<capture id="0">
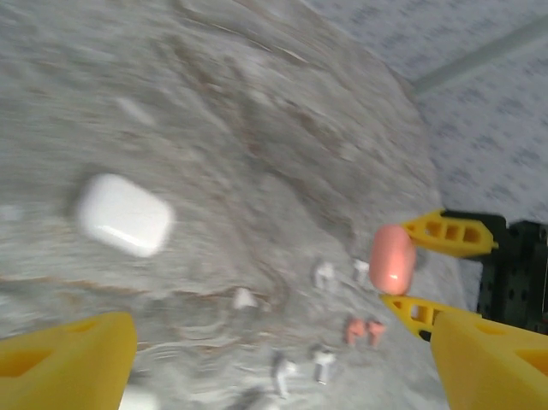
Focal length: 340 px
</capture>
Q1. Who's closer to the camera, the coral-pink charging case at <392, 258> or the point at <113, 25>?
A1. The coral-pink charging case at <392, 258>.

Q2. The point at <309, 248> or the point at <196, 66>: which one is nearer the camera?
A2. The point at <196, 66>.

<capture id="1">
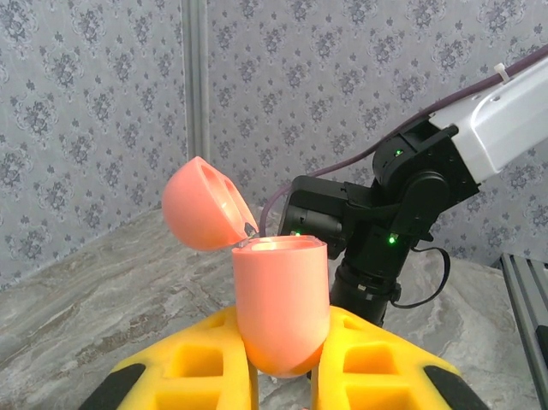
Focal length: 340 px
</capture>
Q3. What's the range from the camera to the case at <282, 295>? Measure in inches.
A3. 2.6 in.

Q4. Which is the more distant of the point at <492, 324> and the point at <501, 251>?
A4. The point at <501, 251>.

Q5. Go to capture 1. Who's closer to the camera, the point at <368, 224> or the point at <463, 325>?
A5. The point at <368, 224>.

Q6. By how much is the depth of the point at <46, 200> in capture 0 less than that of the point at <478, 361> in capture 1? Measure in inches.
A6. 9.0 in.

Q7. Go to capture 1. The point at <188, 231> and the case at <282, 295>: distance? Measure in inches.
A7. 0.9 in.

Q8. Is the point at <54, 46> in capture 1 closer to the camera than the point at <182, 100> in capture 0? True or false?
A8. False.

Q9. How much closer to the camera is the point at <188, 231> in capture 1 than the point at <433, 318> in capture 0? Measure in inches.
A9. 5.8 in.

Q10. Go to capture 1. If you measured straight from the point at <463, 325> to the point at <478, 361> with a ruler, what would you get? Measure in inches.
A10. 2.5 in.

